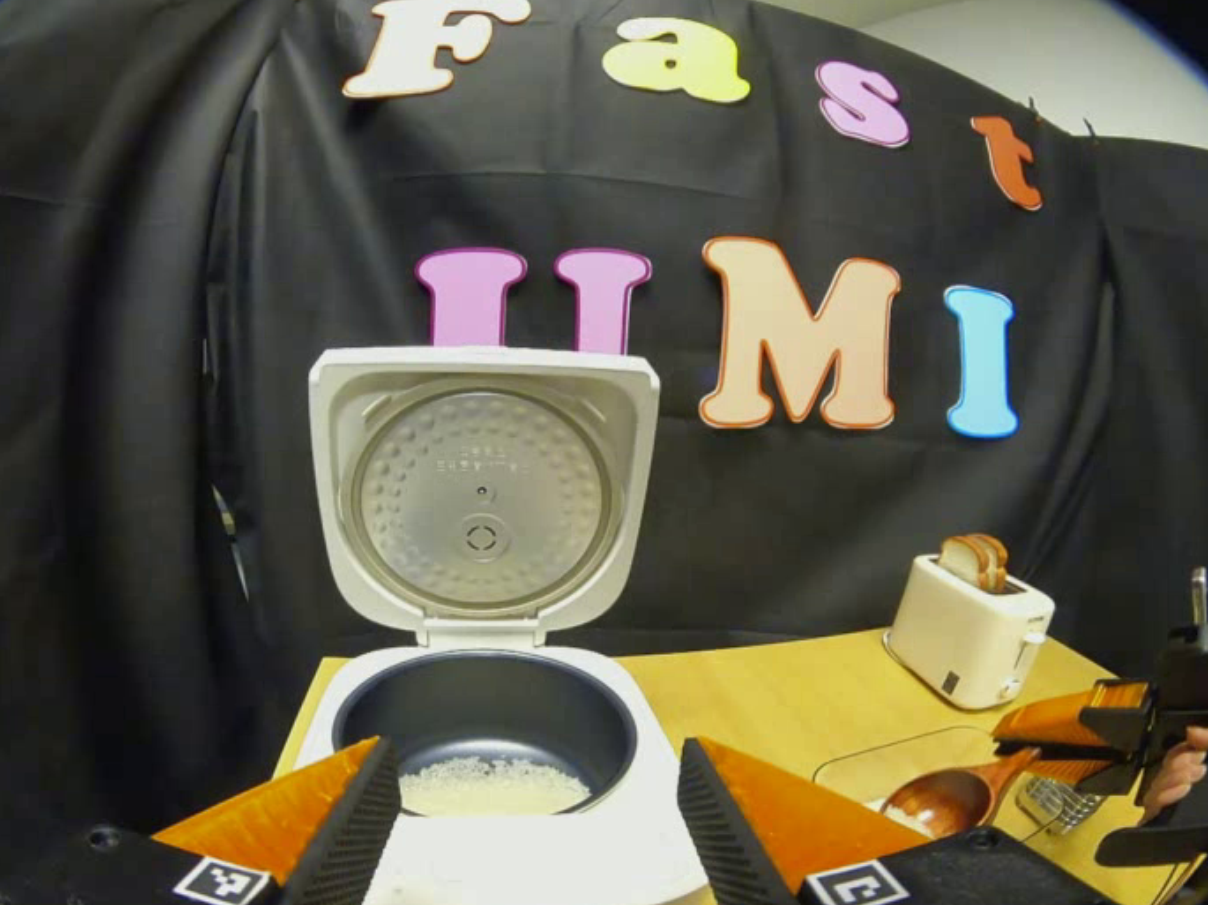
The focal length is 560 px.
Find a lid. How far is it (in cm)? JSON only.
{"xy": [480, 443], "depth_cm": 36.6}
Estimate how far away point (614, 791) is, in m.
0.28
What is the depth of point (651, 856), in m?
0.20
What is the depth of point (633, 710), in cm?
35.8
